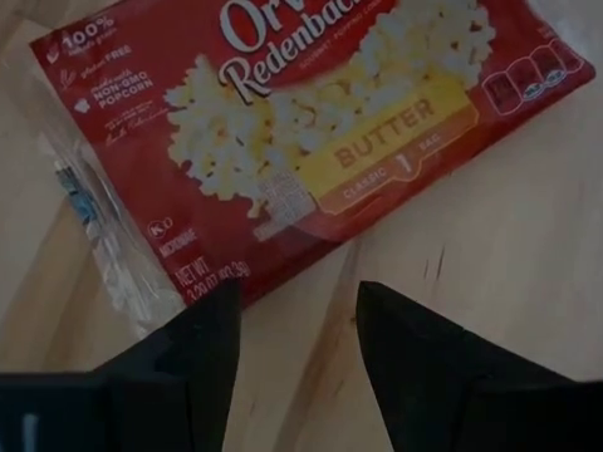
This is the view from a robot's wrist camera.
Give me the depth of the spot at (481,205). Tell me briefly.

151 millimetres or so.

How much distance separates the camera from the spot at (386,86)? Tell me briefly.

About 134 millimetres.

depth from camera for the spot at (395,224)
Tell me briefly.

Maybe 143 millimetres.

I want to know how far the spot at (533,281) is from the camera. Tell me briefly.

150 millimetres from the camera.

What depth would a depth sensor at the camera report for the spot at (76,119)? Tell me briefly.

About 115 millimetres.

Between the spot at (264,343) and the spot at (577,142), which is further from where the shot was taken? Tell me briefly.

The spot at (577,142) is the farther one.

